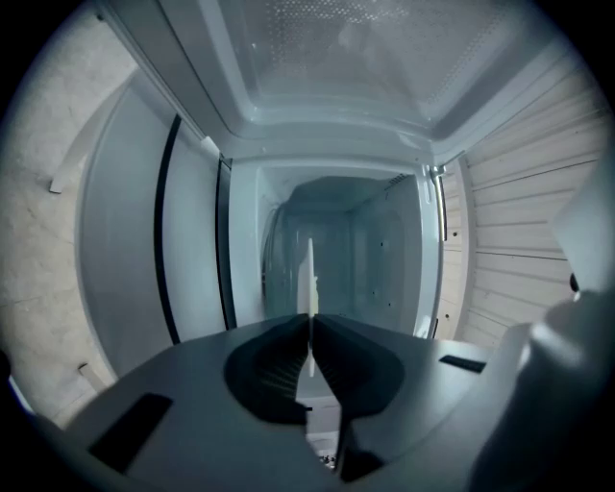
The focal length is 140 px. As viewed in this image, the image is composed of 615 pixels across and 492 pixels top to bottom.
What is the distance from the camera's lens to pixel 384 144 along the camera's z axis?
0.378 feet

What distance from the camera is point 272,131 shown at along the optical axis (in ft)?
0.33

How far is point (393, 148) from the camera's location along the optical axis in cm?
11.8

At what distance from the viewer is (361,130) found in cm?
10.3

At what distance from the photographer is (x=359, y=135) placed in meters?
0.11

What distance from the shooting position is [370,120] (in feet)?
0.31

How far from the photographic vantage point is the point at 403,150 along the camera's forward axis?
0.386ft

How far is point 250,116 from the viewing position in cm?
8.2
